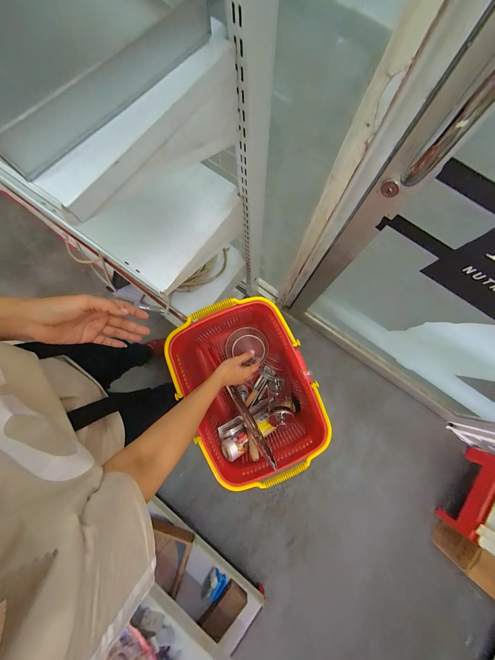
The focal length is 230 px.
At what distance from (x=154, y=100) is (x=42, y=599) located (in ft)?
1.46

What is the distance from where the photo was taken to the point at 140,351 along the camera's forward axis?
121.6 cm

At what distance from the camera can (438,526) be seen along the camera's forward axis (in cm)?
113.0

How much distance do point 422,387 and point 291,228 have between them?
101.1cm

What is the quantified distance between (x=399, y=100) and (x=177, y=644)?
4.707 ft

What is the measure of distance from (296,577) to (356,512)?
506 mm

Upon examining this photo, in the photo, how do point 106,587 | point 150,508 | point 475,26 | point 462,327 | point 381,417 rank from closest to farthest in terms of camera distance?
1. point 106,587
2. point 475,26
3. point 462,327
4. point 150,508
5. point 381,417

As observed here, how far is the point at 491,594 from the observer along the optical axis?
933 mm

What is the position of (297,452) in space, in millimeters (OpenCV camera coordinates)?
(122, 295, 553)

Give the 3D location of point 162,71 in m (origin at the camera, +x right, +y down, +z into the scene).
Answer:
(-0.094, -0.286, 0.253)

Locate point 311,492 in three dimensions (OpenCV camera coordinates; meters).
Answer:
(0.315, 0.804, 1.135)

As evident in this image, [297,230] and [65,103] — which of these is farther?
[297,230]

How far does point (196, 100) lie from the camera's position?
27.3cm

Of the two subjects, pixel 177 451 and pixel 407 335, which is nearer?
pixel 177 451

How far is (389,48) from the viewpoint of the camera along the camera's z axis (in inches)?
10.56

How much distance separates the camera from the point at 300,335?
4.284ft

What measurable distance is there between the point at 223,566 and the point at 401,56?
161.6 centimetres

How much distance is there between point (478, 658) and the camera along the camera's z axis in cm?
107.9

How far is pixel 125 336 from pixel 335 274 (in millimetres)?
623

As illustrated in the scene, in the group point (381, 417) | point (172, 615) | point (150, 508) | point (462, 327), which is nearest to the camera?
point (462, 327)

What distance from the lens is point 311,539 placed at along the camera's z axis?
1066mm

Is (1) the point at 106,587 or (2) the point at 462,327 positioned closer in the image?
(1) the point at 106,587

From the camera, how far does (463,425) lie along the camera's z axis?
1.15 m
